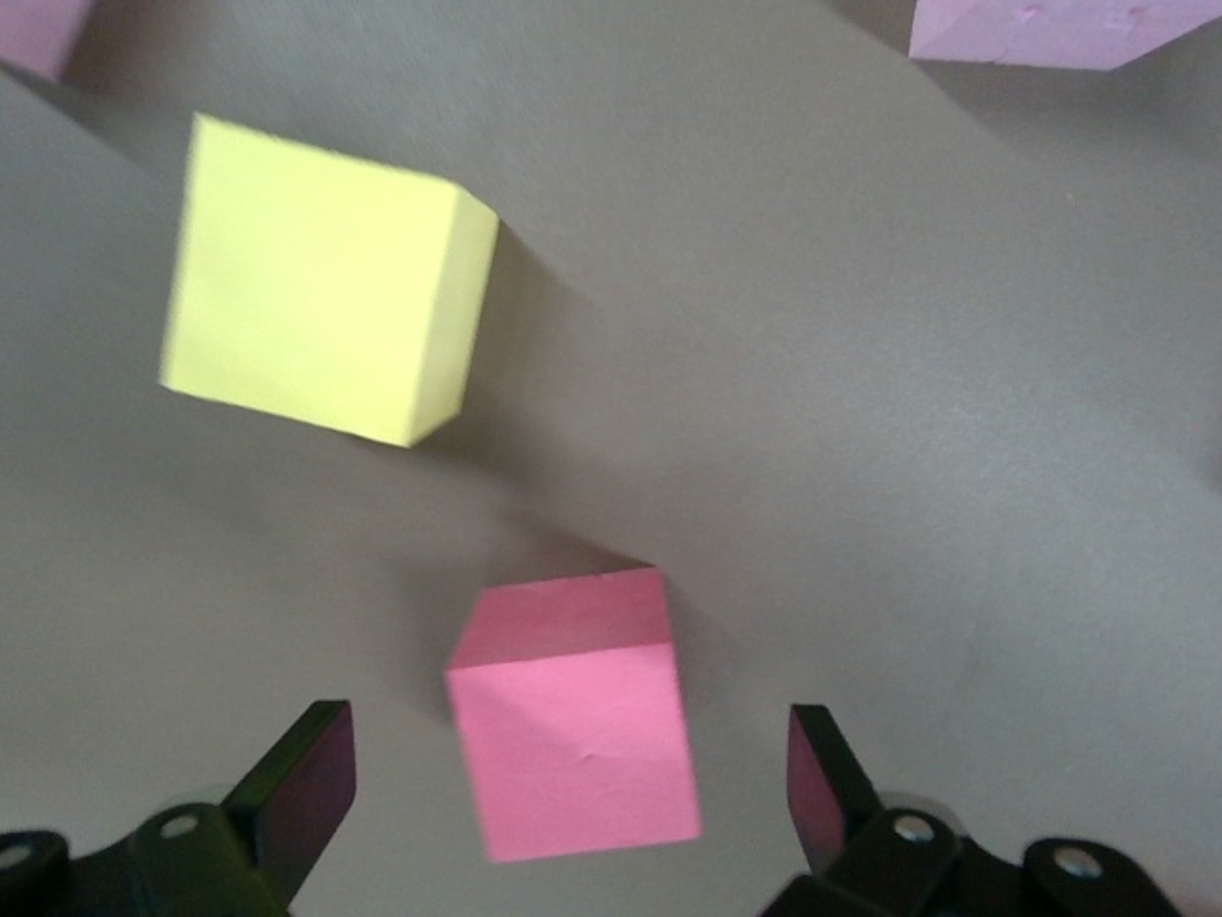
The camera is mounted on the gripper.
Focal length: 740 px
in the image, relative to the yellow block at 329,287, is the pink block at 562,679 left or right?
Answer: right
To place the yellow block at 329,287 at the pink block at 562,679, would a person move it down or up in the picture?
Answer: down
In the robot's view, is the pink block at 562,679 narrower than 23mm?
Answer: no
